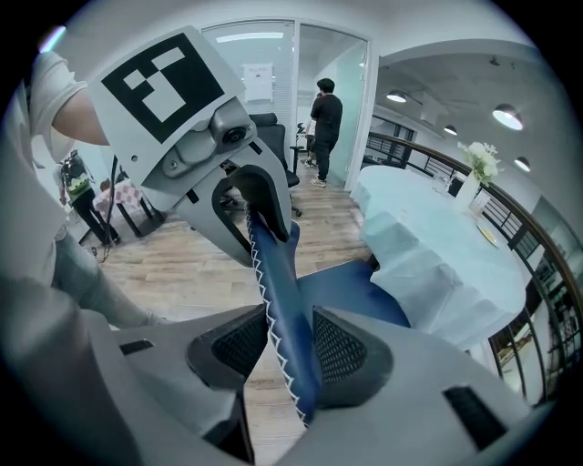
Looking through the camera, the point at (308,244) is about one hundred twenty-seven centimetres away.
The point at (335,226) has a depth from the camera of one hundred forty-seven centimetres.
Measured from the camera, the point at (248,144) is ten centimetres away.
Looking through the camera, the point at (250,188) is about fifteen centimetres away.
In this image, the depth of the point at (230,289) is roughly ninety-two centimetres.
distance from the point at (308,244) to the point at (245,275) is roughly sixty-two centimetres
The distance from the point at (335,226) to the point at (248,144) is one hundred forty-six centimetres.
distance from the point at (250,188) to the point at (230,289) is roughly ninety-seven centimetres
